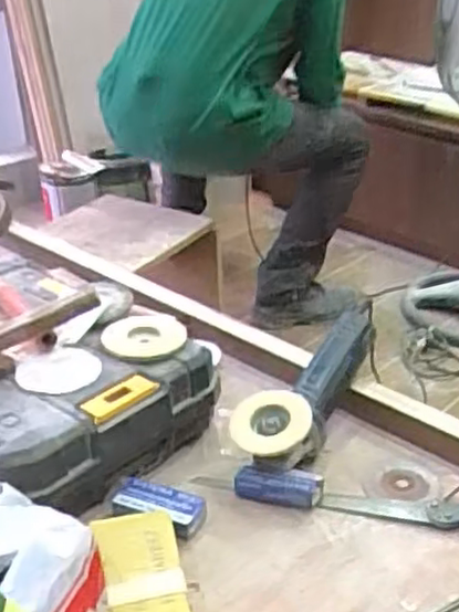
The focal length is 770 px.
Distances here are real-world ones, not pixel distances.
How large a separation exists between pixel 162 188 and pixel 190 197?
89mm

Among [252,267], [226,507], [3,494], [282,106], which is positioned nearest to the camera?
[3,494]

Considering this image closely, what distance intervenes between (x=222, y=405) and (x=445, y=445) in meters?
0.323

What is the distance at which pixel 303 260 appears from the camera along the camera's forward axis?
202.3 cm

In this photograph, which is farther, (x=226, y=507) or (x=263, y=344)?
(x=263, y=344)

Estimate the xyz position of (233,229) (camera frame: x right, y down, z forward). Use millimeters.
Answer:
(17, -241, 2500)

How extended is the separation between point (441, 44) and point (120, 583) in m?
1.745

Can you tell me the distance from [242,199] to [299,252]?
26.07 inches

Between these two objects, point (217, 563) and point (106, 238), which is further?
point (106, 238)

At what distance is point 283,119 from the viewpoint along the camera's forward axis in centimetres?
162.2

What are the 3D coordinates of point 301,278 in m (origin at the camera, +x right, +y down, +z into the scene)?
(0.188, -0.069, 2.016)

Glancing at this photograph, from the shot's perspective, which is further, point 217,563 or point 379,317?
point 379,317

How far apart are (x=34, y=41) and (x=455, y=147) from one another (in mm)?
1474

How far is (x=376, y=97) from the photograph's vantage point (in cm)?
245.7

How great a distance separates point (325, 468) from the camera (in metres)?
0.952

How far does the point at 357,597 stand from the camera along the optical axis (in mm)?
758

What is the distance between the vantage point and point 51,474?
2.646 ft

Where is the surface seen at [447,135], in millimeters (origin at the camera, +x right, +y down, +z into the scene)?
(624, -487, 2216)

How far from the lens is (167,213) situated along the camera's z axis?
183.6 centimetres

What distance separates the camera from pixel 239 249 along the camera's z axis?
243.5 centimetres

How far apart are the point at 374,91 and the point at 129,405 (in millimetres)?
1881

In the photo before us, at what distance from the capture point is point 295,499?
0.871 meters

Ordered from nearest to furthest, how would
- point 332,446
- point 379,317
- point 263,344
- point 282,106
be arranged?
1. point 332,446
2. point 263,344
3. point 282,106
4. point 379,317
